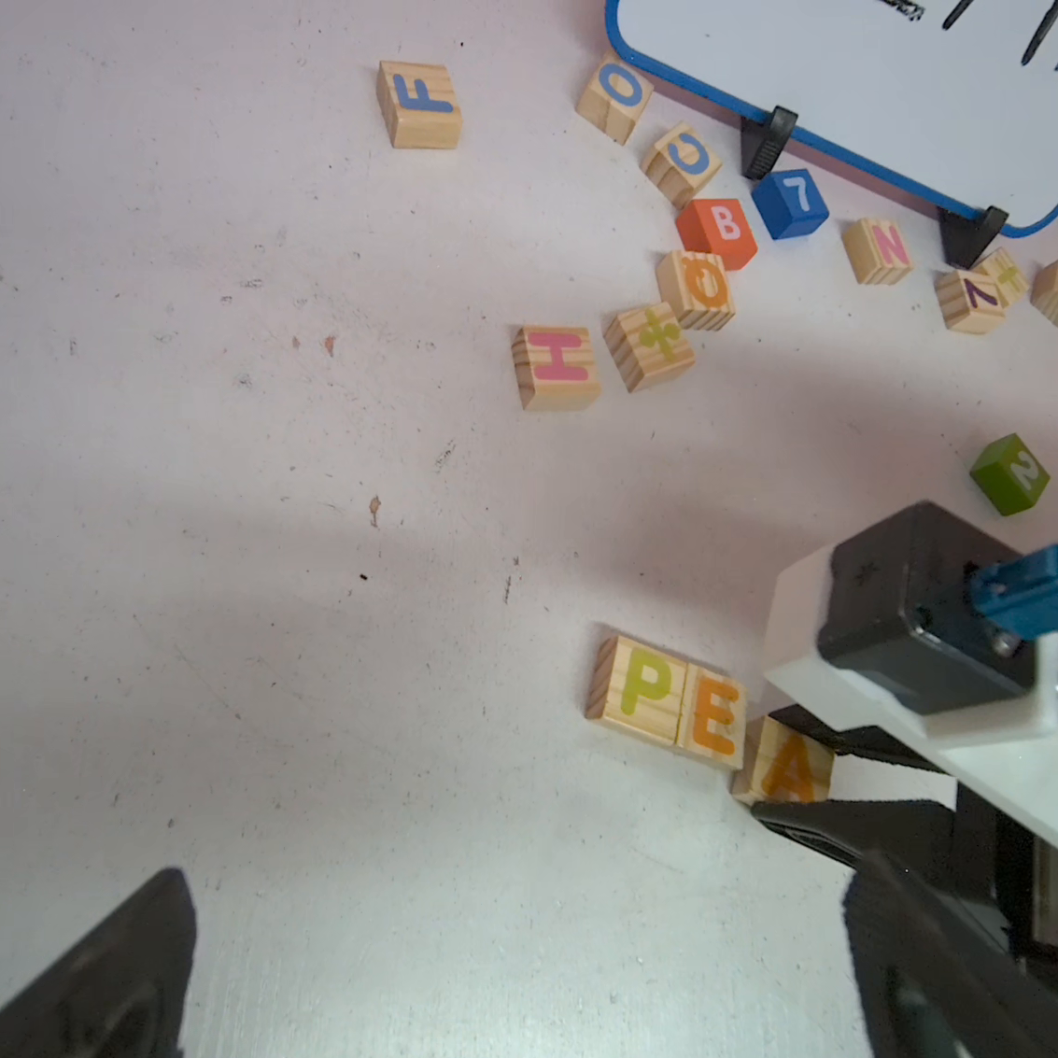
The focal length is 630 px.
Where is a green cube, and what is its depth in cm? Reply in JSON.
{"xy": [1011, 476], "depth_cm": 32.5}
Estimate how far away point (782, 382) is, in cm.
31.0
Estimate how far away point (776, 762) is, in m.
0.240
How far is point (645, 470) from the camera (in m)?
0.269
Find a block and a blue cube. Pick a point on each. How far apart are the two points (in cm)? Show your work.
Block: at (420, 106), depth ≈ 26.3 cm
Blue cube: at (787, 200), depth ≈ 32.5 cm
Gap across the image ≈ 18.3 cm
Depth gap = 32.5 - 26.3 = 6.2 cm
Distance = sqrt(gap across the image^2 + depth gap^2) = sqrt(18.3^2 + 6.2^2) = 19.3 cm
